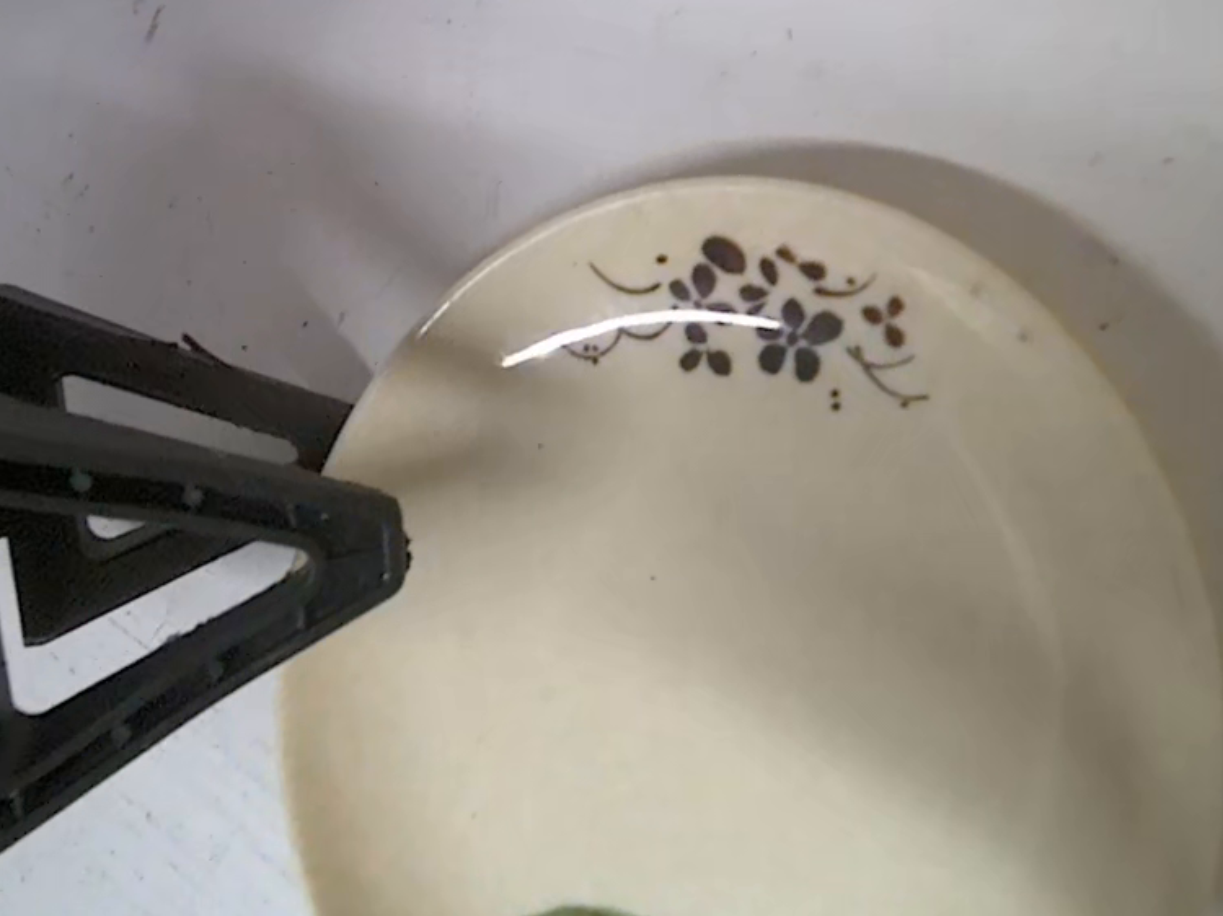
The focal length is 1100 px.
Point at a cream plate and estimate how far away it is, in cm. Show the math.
Position in the image: (754, 765)
Opposite edges: (286, 751), (1221, 700)
Span in the image = √((1221 − 286)² + (751 − 700)²) = 936 px
Physical span ≈ 14.9 cm
Depth = focal length × physical span / span in the image = 1100 × 14.9 / 936 = 17.5 cm
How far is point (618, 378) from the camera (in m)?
0.193
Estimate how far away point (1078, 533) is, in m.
0.153
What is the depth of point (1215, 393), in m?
0.154
